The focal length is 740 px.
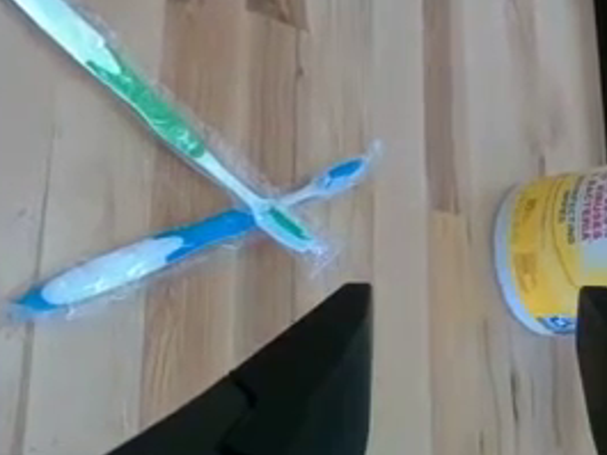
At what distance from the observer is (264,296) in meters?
0.359

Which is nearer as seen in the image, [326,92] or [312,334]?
[312,334]

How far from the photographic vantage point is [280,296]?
0.365 meters

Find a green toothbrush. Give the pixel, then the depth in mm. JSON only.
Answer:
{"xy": [108, 60], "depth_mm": 317}

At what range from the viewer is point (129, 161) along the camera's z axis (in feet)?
1.067

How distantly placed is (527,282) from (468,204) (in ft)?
0.201

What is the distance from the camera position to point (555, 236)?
17.02 inches

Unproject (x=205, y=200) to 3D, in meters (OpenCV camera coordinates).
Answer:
(-0.043, -0.013, 0.345)

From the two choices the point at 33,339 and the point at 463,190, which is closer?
the point at 33,339

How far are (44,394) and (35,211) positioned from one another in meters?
0.068

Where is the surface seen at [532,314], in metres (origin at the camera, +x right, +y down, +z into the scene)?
(0.147, 0.056, 0.464)

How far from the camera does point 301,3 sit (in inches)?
15.71

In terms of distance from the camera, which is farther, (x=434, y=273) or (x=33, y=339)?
(x=434, y=273)

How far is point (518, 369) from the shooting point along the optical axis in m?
0.475

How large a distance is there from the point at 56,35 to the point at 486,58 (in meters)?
0.301

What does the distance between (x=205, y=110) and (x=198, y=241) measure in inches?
2.46

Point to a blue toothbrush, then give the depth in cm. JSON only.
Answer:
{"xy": [188, 243], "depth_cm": 33.1}

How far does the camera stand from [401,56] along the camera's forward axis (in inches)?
17.52

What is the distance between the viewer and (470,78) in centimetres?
48.6
